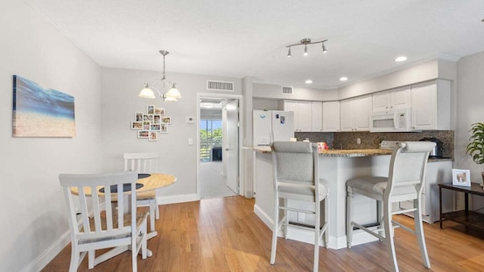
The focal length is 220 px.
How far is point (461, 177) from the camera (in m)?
2.961
